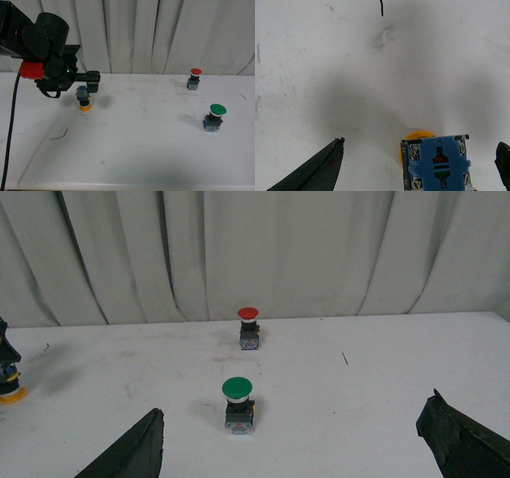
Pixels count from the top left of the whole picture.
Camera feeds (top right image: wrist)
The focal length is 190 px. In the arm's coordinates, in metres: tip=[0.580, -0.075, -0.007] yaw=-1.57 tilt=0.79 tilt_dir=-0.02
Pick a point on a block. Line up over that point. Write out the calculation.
Block: at (439, 167)
Where the gripper would land: (417, 140)
Error right in the picture ≈ 0.011 m
Error up in the picture ≈ -0.014 m
Picture right, in the arm's axes = (cos(yaw), sin(yaw)) = (cos(-1.57), sin(-1.57)) = (0.001, -1.000)
Picture up, in the arm's axes = (-sin(yaw), cos(yaw)) = (1.000, 0.001)
Move = error right * picture right + error up * picture up = 0.011 * (0.001, -1.000) + (-0.014) * (1.000, 0.001) = (-0.014, -0.011) m
Goal = tip + move = (0.580, -0.075) + (-0.014, -0.011) = (0.566, -0.086) m
Distance to move = sqrt((-0.014)^2 + (-0.011)^2) = 0.018 m
Lined up already (within 0.02 m)? 0.018 < 0.02, so yes
